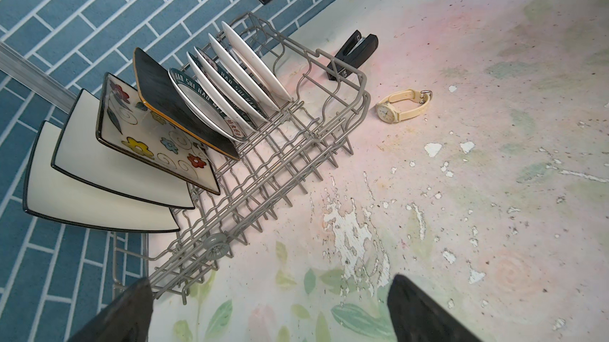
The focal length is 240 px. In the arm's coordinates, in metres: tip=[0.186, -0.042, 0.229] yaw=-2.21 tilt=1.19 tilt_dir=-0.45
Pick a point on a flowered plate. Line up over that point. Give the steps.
Flowered plate: at (133, 129)
Where the gripper would land: (362, 321)
Gap right in the image ≈ -0.254 m
Gap up in the image ≈ 0.220 m
Image right, in the arm's axes = (cos(yaw), sin(yaw)) = (cos(-2.21), sin(-2.21)) = (-0.597, -0.803)
Image up, in the arm's axes = (-sin(yaw), cos(yaw)) = (0.803, -0.597)
Move = gap right · image right + gap up · image up = -0.254 · (-0.597, -0.803) + 0.220 · (0.803, -0.597) = (0.328, 0.073) m
Goal = tip + move = (0.186, -0.042) + (0.328, 0.073) = (0.514, 0.031) m
Length of the move = √(0.328² + 0.073²) = 0.336 m
Lined up already (within 0.02 m)? 0.336 ≥ 0.02, so no
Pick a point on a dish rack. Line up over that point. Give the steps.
Dish rack: at (219, 219)
Where the gripper would land: (362, 321)
Gap right in the image ≈ -0.182 m
Gap up in the image ≈ 0.128 m
Image right, in the arm's axes = (cos(yaw), sin(yaw)) = (cos(-2.21), sin(-2.21)) = (-0.597, -0.803)
Image up, in the arm's axes = (-sin(yaw), cos(yaw)) = (0.803, -0.597)
Move = gap right · image right + gap up · image up = -0.182 · (-0.597, -0.803) + 0.128 · (0.803, -0.597) = (0.211, 0.070) m
Goal = tip + move = (0.186, -0.042) + (0.211, 0.070) = (0.397, 0.028) m
Length of the move = √(0.211² + 0.070²) = 0.222 m
Lined up already (within 0.02 m)? 0.222 ≥ 0.02, so no
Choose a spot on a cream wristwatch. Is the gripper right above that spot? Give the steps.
Cream wristwatch: at (389, 114)
Where the gripper would land: (362, 321)
Gap right in the image ≈ 0.095 m
Gap up in the image ≈ 0.230 m
Image right, in the arm's axes = (cos(yaw), sin(yaw)) = (cos(-2.21), sin(-2.21)) = (-0.597, -0.803)
Image up, in the arm's axes = (-sin(yaw), cos(yaw)) = (0.803, -0.597)
Move = gap right · image right + gap up · image up = 0.095 · (-0.597, -0.803) + 0.230 · (0.803, -0.597) = (0.128, -0.214) m
Goal = tip + move = (0.186, -0.042) + (0.128, -0.214) = (0.314, -0.256) m
Length of the move = √(0.128² + (-0.214)²) = 0.249 m
Lined up (within 0.02 m)? 0.249 ≥ 0.02, so no
